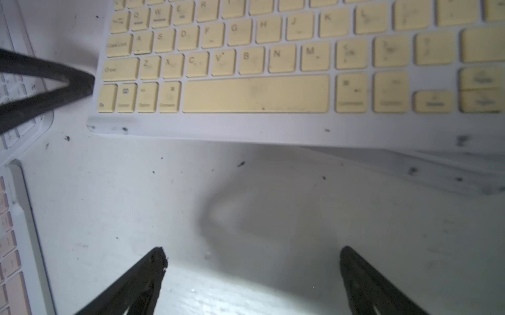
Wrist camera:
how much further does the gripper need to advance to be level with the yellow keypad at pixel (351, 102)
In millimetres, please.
Still 22mm.
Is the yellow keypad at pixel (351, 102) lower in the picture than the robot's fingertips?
No.
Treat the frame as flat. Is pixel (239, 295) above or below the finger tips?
In the frame, pixel (239, 295) is below the finger tips.
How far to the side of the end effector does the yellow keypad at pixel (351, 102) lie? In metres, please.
Just about 0.046m right.
